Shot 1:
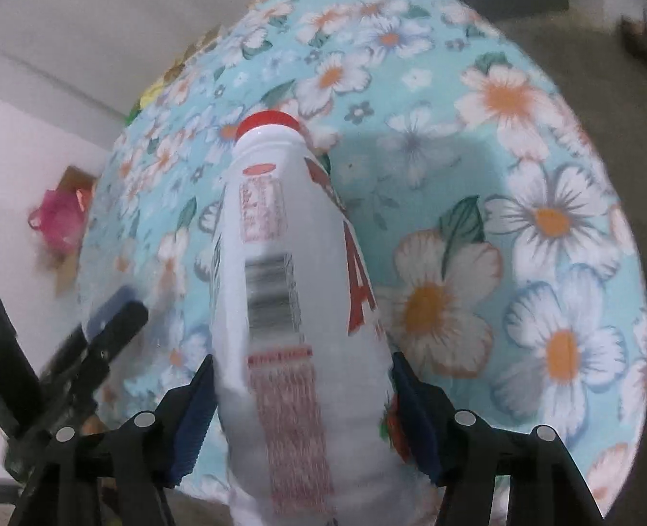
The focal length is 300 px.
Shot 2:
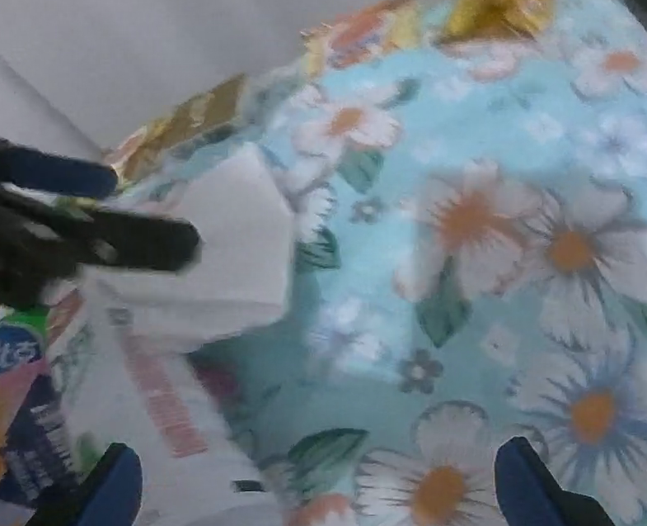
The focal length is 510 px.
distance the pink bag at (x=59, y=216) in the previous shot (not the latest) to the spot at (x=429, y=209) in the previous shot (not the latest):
131.1 cm
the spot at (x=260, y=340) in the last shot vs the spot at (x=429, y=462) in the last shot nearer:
the spot at (x=429, y=462) in the last shot
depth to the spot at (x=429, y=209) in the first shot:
11.4 cm
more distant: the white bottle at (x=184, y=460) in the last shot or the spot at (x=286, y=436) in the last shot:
the spot at (x=286, y=436) in the last shot
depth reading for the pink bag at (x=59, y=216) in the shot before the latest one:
82.3 cm
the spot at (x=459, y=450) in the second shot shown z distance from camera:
16.2 cm
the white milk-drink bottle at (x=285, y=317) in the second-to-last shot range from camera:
8.8 cm
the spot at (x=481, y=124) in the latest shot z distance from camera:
24.1 cm
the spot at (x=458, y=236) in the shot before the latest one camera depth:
10.6 cm
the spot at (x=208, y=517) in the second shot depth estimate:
14.0 cm
